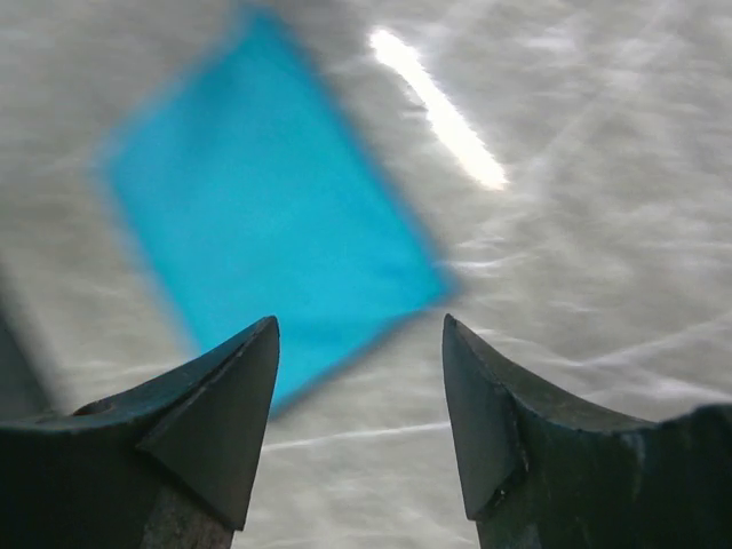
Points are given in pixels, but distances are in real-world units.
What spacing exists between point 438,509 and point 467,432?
23.9cm

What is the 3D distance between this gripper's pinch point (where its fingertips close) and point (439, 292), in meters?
0.159

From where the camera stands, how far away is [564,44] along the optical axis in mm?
268

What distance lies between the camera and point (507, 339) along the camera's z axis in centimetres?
28.9

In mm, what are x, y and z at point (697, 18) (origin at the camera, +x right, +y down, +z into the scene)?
(178, -140, 247)

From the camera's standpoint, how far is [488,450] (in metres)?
0.086

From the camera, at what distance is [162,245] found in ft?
1.209

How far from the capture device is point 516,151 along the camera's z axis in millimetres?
280

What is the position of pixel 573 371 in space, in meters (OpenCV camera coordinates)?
(0.123, 0.061, 0.277)

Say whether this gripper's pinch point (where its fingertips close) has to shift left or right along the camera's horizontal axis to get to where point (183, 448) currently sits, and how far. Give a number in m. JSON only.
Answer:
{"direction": "left", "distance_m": 0.028}

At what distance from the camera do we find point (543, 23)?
10.66 inches

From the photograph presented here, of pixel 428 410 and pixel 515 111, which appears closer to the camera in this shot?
pixel 515 111

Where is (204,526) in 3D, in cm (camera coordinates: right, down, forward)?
(-3.3, 4.9, 8.6)

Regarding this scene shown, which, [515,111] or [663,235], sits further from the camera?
[515,111]

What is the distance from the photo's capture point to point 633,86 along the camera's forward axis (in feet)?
0.846

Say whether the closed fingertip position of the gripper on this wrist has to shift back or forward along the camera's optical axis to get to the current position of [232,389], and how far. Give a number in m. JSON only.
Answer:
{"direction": "back", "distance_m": 0.047}

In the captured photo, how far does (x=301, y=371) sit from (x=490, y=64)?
0.247m

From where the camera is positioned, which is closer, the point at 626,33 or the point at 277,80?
the point at 626,33

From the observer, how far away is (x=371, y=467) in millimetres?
323

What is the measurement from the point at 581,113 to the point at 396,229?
0.133 meters

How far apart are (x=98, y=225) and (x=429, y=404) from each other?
12.56 inches

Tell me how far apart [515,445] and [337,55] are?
305mm

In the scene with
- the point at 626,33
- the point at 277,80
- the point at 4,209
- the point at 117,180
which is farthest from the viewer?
the point at 4,209

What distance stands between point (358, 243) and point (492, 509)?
24.2cm

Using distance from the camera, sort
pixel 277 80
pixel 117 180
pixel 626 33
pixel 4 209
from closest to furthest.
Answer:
pixel 626 33, pixel 277 80, pixel 117 180, pixel 4 209

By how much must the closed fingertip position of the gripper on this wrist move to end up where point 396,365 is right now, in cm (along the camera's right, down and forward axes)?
(2.0, 4.6, 16.4)

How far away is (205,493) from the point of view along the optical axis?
86 millimetres
